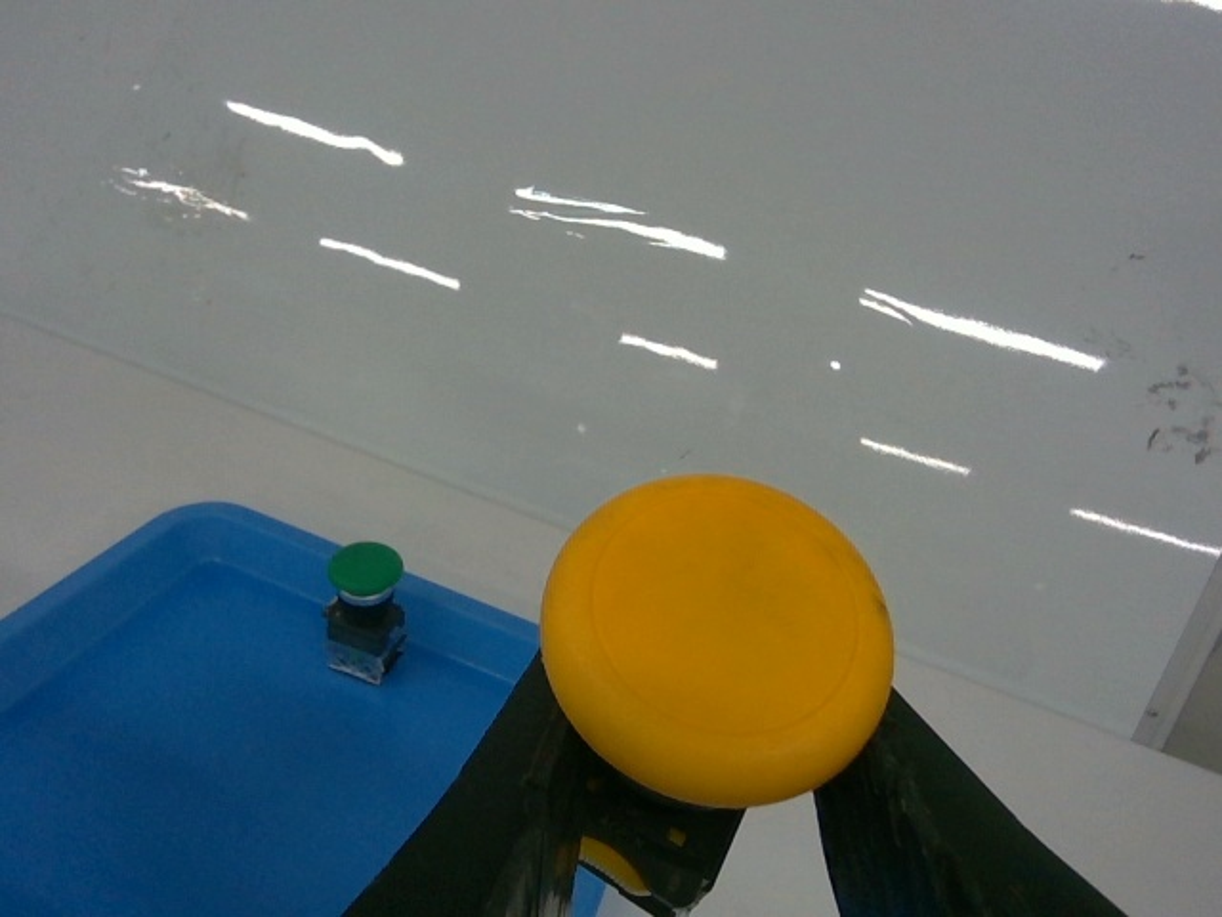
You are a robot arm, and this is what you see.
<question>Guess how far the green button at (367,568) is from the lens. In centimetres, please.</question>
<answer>About 39.2 cm.</answer>
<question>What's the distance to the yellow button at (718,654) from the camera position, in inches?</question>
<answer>About 2.8 in.</answer>
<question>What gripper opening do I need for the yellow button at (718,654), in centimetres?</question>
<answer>About 3.4 cm.</answer>
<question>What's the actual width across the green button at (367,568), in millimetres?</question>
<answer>About 36 mm.</answer>
